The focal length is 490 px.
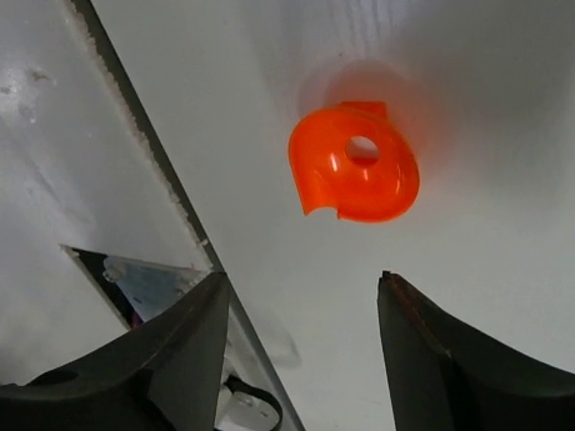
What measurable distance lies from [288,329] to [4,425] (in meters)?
0.258

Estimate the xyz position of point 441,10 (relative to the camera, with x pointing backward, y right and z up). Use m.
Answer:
(-0.136, 0.044, 0.058)

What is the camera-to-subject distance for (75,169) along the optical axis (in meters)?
0.271

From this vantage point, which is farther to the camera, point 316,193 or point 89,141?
point 89,141

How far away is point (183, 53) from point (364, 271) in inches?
4.83

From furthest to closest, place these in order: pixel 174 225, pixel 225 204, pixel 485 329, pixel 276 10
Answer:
pixel 174 225, pixel 225 204, pixel 485 329, pixel 276 10

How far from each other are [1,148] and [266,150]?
18.2 centimetres

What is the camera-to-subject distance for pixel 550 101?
138 millimetres

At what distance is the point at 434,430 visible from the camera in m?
0.086

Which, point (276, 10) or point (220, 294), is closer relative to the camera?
point (220, 294)

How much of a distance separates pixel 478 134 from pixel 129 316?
0.253 meters

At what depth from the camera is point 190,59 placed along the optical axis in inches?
7.52

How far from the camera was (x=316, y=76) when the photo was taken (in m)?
0.170

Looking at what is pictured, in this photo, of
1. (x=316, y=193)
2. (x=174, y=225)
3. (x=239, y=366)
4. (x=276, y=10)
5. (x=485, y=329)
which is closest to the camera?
(x=276, y=10)

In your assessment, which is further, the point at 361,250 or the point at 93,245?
the point at 93,245

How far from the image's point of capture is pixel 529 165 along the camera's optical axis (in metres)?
0.154

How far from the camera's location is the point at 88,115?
0.234 metres

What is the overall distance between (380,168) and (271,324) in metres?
0.165

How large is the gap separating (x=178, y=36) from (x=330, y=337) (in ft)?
0.592

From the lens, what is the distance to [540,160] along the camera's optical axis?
151 millimetres

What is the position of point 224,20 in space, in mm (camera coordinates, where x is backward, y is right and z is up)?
(-172, -22, 68)

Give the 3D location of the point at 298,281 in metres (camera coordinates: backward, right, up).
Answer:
(-0.259, 0.006, -0.035)

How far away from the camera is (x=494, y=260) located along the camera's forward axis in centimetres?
18.7
